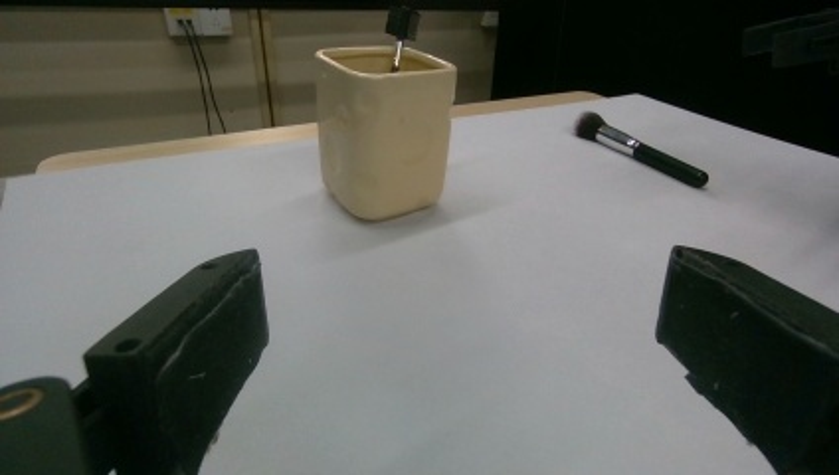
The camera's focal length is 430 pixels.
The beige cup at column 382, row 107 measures 0.094 m across.
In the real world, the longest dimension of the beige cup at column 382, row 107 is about 0.133 m.
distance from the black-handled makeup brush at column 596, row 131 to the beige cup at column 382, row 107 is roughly 0.324 m
